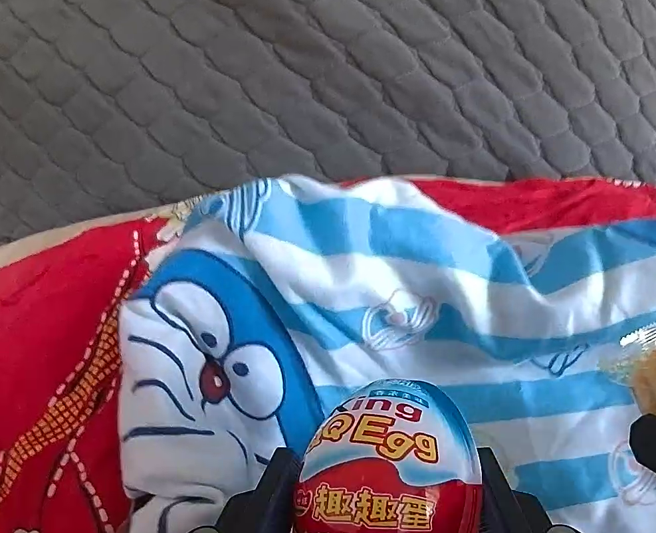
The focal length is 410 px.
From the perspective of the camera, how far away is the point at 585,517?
11.5cm

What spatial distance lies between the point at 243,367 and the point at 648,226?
18.4 cm

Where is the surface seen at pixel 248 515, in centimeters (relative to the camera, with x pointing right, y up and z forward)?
(-1.9, -5.4, 7.8)

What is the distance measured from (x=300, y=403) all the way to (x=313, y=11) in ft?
1.097

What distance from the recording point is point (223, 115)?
0.373 metres

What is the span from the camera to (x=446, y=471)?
82 millimetres

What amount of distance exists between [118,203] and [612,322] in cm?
44.5

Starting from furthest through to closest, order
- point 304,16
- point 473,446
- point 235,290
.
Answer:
1. point 304,16
2. point 235,290
3. point 473,446

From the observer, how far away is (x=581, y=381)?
165 millimetres

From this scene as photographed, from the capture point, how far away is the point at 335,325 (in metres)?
0.162

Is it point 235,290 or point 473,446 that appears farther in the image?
point 235,290

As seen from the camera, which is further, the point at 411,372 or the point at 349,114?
the point at 349,114

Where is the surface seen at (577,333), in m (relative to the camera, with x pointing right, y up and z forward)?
(0.104, -0.025, 0.148)

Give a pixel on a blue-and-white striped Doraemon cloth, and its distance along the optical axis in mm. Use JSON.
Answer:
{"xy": [460, 321], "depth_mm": 166}

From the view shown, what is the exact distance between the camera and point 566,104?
0.358 metres

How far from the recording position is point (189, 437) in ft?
0.386

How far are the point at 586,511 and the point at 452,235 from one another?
0.128 meters

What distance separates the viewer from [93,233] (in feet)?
1.000

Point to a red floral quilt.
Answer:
(15, 375)
